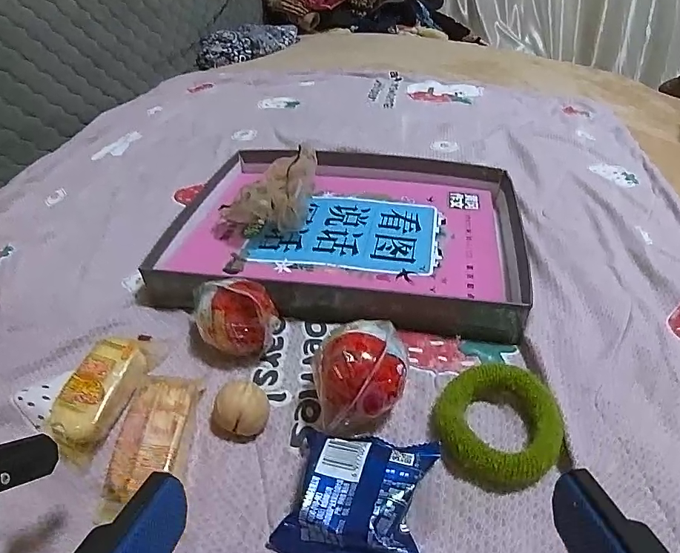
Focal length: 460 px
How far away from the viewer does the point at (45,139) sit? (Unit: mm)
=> 731
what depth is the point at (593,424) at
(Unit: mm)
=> 236
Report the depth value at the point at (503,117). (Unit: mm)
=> 679
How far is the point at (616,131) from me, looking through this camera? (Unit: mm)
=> 681
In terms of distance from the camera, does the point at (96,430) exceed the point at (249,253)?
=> No
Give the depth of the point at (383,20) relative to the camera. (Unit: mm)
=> 1717
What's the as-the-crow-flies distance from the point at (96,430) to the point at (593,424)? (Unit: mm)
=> 303
